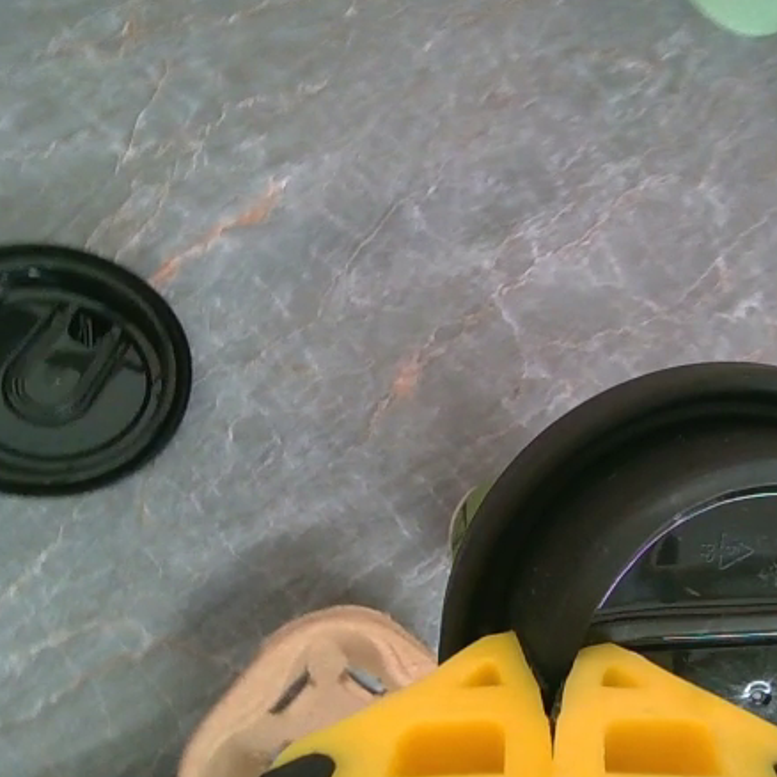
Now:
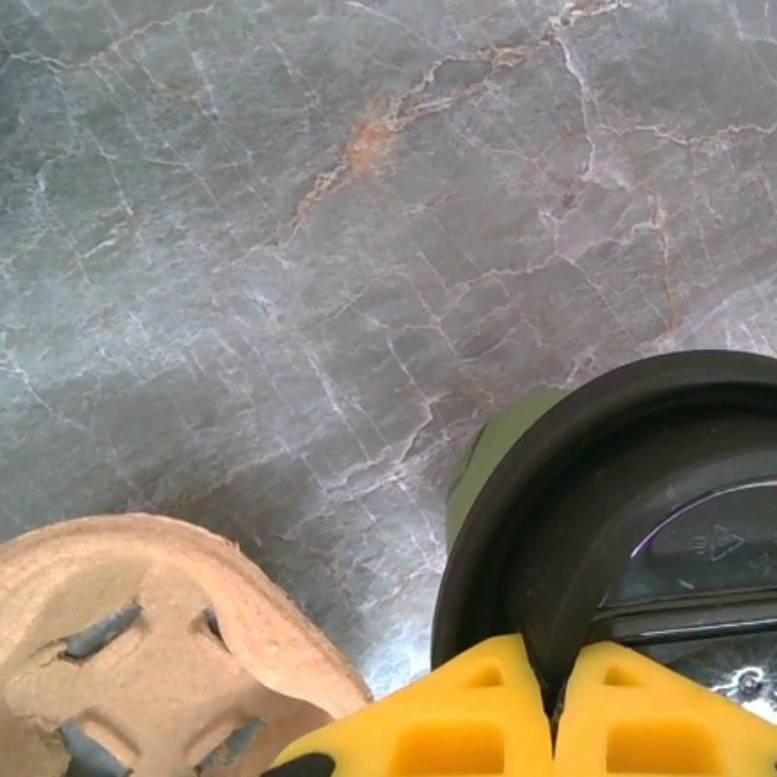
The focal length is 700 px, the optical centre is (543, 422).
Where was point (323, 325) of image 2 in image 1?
[393, 486]
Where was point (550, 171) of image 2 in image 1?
[504, 376]
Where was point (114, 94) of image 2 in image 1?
[265, 379]
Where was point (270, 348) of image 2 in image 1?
[364, 504]
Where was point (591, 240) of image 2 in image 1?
[533, 410]
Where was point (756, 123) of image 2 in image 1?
[612, 328]
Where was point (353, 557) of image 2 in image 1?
[426, 620]
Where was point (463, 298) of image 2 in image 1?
[468, 456]
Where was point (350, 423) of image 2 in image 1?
[414, 539]
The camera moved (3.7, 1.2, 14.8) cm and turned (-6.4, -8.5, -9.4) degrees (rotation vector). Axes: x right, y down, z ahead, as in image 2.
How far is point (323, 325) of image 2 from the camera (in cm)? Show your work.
Same point in image 1: (393, 486)
Lens distortion: small
Corrected for the turn = (393, 486) rotated by (6.4, 8.5, 9.4) degrees = (497, 391)
Disparity in x = 497 − 323 = 174 px
Pixels from centre = 497 − 543 = -46 px
Depth = (focal length × move right − pixels from centre × move ahead) ÷ disparity = (700 × 3.7 − (-46) × 14.8) ÷ 174 = (2590 − (-680.8)) ÷ 174 = 3270.8 ÷ 174 = 18.8 cm
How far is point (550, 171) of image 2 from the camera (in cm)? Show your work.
Same point in image 1: (504, 376)
Lens distortion: small
Corrected for the turn = (504, 376) rotated by (6.4, 8.5, 9.4) degrees = (623, 299)
Disparity in y = 299 − 171 = 128 px
Pixels from centre = 299 − 422 = -123 px
Depth = (focal length × move down − pixels from centre × move ahead) ÷ disparity = (700 × 1.2 − (-123) × 14.8) ÷ 128 = (840 − (-1820.4)) ÷ 128 = 2660.4 ÷ 128 = 20.8 cm
